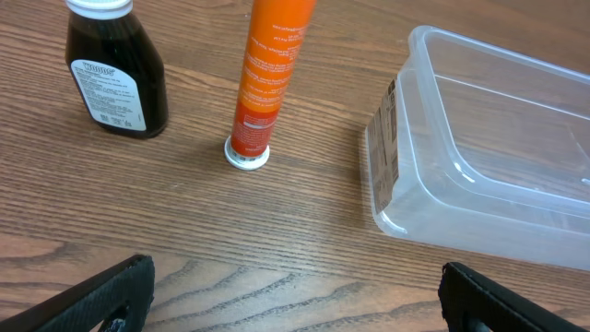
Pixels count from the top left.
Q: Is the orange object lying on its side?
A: No, it is standing upright.
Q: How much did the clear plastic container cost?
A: I can't tell its price from the photo.
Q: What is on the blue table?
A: The table is brown, not blue.
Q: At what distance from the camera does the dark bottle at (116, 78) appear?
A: It's about 17 cm away.
